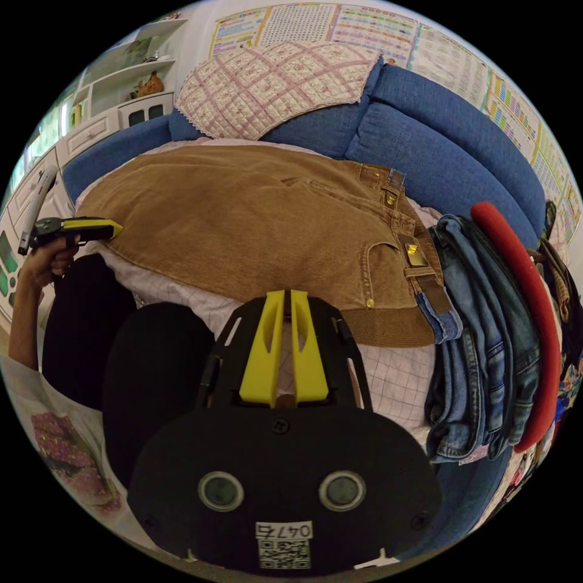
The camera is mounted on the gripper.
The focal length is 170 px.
- Okay, how far behind pixel 361,343 does pixel 407,231 sit, in m?
- ~0.227m.
- which is deeper pixel 305,180 or pixel 440,336
- Pixel 305,180.
- How far off is pixel 365,298 from whoever took this picture, in m?
- ~0.388m.
